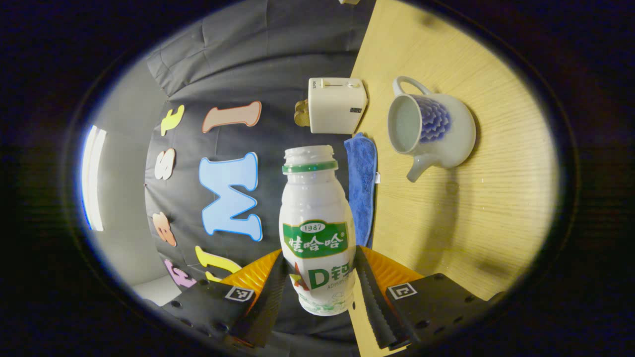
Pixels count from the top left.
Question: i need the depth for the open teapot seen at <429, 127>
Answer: Close to 9.2 cm.

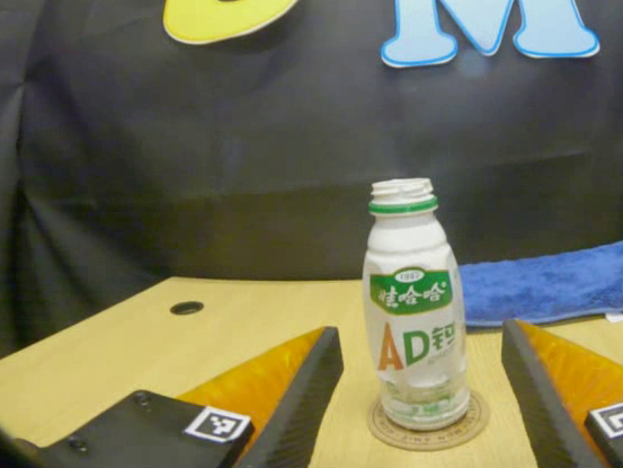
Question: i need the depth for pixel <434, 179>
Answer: Close to 51.6 cm.

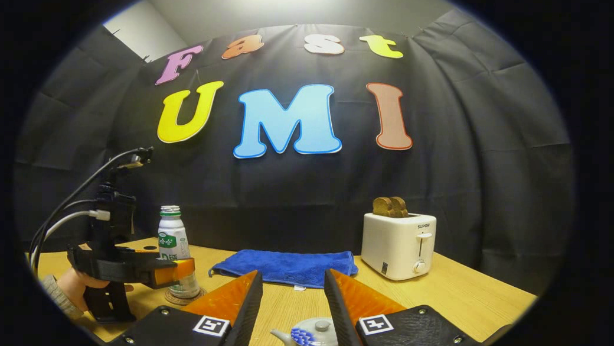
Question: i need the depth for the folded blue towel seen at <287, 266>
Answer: Close to 42.8 cm.

